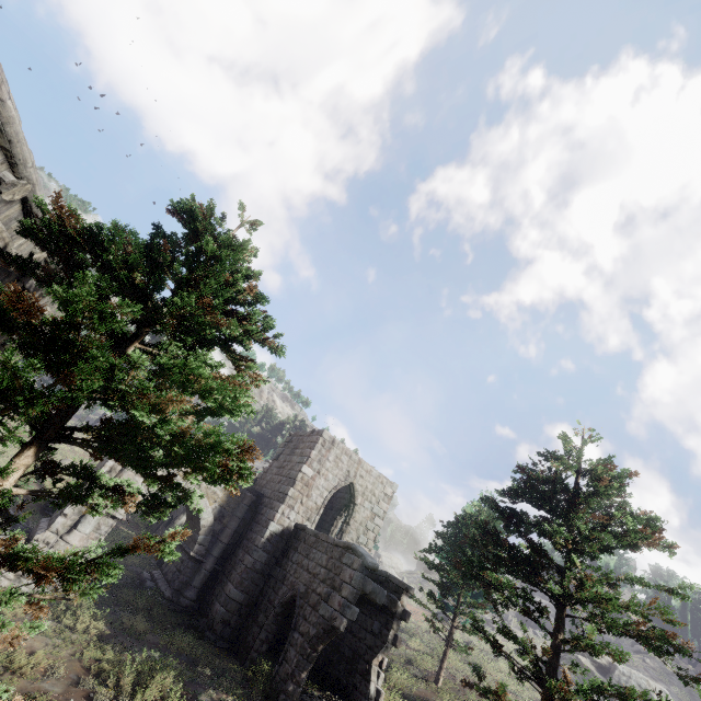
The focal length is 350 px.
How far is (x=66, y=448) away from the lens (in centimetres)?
2939

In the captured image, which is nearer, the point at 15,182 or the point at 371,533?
the point at 15,182

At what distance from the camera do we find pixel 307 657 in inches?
446

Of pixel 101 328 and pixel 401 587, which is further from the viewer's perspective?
pixel 401 587

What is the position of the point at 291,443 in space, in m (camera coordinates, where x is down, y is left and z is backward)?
(5.56, 3.52, -21.05)

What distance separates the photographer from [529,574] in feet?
36.5

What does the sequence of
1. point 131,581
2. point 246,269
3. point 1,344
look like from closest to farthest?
1. point 246,269
2. point 1,344
3. point 131,581

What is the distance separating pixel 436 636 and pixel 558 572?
2477cm

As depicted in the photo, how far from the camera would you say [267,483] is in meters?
19.7

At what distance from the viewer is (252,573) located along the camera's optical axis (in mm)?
15445

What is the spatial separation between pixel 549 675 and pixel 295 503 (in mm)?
11172

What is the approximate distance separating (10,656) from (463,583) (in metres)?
18.6

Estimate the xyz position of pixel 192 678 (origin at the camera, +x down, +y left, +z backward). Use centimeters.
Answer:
(1016, 490, -1086)

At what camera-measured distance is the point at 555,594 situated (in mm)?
10266

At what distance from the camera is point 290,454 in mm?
20062

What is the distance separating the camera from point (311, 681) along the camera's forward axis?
523 inches

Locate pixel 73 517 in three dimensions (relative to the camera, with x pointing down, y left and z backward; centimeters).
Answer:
(678, 1123, -1423)

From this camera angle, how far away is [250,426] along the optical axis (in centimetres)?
5572

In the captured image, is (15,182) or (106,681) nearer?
(15,182)

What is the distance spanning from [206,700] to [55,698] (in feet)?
12.1

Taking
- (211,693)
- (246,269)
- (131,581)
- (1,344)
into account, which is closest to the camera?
(246,269)

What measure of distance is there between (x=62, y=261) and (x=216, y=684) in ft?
43.6

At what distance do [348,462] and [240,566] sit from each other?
698cm
